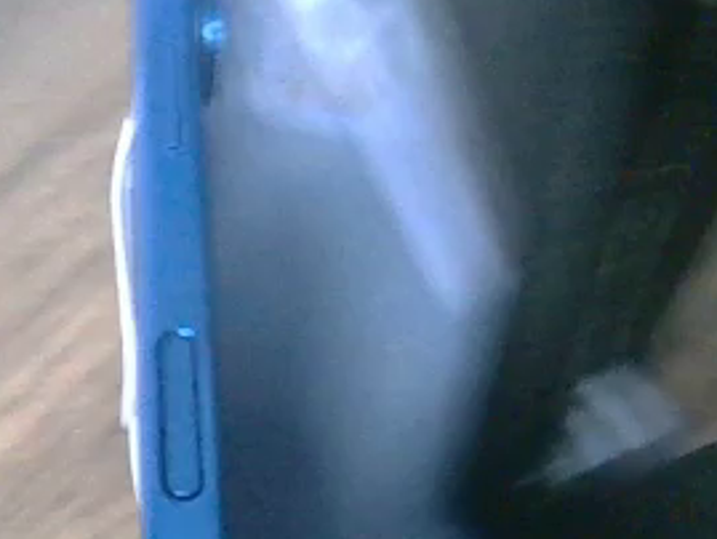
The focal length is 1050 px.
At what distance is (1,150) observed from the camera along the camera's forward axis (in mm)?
306

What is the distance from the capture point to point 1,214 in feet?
0.963

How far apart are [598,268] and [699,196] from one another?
0.055ft

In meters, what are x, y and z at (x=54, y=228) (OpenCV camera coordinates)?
(-0.083, -0.012, 0.281)

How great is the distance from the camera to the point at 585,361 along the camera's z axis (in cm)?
10.9

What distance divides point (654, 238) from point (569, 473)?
0.025 m

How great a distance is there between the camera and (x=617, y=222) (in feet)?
0.333

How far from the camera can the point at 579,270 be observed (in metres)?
0.100

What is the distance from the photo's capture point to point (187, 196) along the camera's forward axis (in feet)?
0.352

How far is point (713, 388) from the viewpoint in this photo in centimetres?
19.0

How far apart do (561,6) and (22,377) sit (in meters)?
0.202

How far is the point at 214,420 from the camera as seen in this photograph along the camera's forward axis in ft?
0.300

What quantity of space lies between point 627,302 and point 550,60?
2.9 cm

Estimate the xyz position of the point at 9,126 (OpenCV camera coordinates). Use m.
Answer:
(-0.105, -0.043, 0.309)

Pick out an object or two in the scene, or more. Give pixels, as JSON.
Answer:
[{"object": "phone case", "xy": [393, 377]}]
